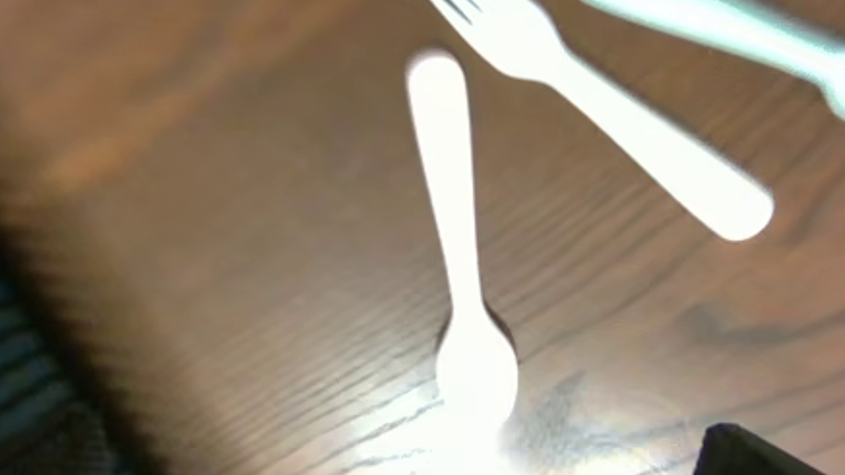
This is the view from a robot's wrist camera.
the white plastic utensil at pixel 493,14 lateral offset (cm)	3.7 to the right
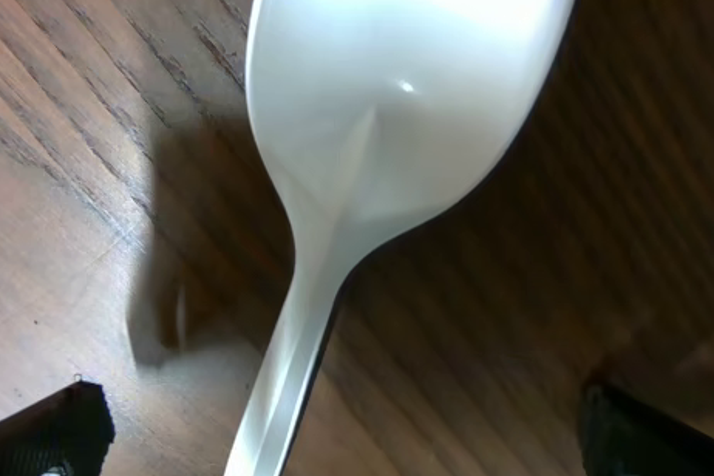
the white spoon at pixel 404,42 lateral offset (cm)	1.0 to the right
